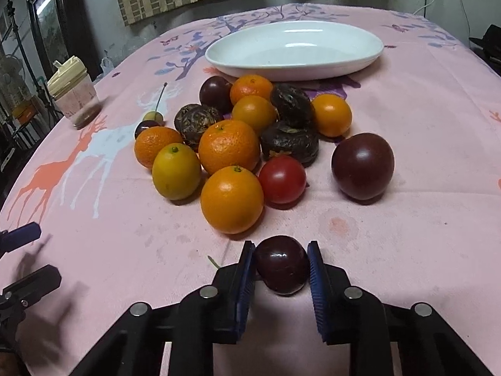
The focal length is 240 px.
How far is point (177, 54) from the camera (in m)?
0.41
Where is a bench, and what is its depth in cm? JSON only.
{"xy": [414, 234], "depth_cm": 12.3}
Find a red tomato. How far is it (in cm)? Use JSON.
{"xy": [282, 178], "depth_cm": 13.8}
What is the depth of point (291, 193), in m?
0.14
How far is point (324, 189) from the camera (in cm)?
15.6
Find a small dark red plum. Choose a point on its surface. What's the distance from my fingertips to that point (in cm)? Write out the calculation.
Where the fingertips would meet: at (283, 254), depth ≈ 12.9 cm
Small dark red plum: at (280, 265), depth ≈ 10.5 cm
Forward = object depth − fingertip depth = 10.5 − 12.9 = -2.4 cm
Right of the fingertips ≈ -0.2 cm
Down from the fingertips ≈ -0.1 cm
Distance = √(forward² + right² + down²) = √((-2.4)² + (-0.2)² + (-0.1)²) = 2.4 cm
